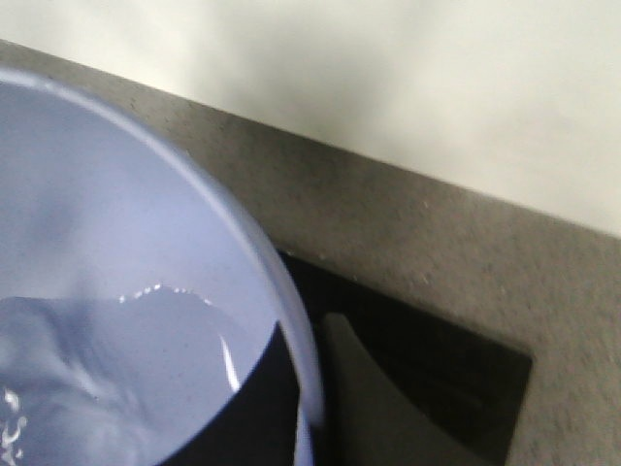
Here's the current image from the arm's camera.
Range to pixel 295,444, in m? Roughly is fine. approx. 0.08 meters
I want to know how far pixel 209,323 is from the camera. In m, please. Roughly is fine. approx. 0.15 meters
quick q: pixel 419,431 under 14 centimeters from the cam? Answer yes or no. yes
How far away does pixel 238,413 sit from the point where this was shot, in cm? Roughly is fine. approx. 7 centimeters
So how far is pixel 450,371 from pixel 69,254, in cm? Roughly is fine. approx. 25 centimeters
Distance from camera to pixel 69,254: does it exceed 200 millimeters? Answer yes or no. no
